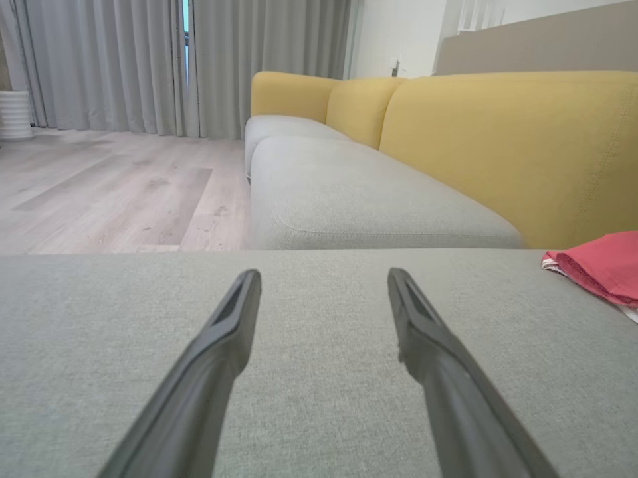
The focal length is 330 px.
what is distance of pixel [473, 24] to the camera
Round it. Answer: About 1.6 meters
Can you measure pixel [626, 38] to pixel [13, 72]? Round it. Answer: About 4.0 meters
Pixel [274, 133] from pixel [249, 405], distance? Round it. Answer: About 1.5 meters
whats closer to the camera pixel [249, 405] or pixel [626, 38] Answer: Pixel [249, 405]
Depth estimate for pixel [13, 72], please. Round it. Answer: About 2.7 meters
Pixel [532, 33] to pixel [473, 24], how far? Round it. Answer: About 0.6 meters
